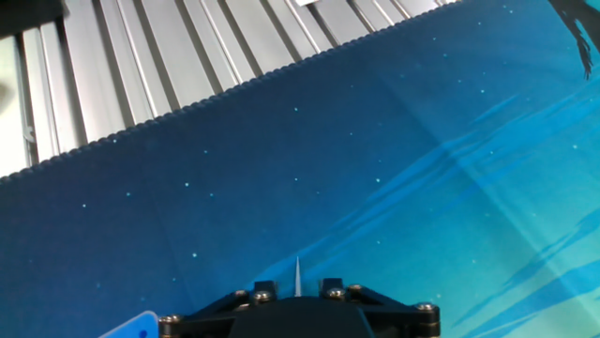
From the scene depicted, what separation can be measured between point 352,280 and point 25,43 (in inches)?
15.51

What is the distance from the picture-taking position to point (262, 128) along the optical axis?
358 millimetres

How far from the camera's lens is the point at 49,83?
15.51 inches

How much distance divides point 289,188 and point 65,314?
0.17 m

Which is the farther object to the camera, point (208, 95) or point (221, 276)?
point (208, 95)

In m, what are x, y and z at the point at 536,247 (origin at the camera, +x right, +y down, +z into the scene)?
(0.163, 0.050, 0.297)

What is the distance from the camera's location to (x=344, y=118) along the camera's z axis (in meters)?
0.36

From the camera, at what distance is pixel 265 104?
1.216 feet

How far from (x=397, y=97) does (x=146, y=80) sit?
22.8cm

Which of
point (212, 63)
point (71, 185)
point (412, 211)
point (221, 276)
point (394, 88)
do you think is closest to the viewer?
point (221, 276)

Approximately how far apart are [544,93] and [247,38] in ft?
0.90

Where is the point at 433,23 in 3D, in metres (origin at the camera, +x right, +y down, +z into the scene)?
(0.127, -0.149, 0.416)

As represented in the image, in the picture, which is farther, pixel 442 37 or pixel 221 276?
pixel 442 37

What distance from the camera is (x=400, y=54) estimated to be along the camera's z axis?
1.299ft

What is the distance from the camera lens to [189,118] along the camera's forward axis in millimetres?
365

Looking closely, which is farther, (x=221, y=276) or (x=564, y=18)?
(x=564, y=18)

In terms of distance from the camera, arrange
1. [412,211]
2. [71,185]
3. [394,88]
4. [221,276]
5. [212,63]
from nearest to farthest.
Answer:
[221,276]
[412,211]
[71,185]
[394,88]
[212,63]

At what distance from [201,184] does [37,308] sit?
13.7 centimetres

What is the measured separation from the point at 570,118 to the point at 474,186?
0.11 m

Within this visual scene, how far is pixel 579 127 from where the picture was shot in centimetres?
34.8

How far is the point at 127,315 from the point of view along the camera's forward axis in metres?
0.28

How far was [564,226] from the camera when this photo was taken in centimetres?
30.4

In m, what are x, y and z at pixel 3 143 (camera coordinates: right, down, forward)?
(-0.256, -0.027, 0.360)
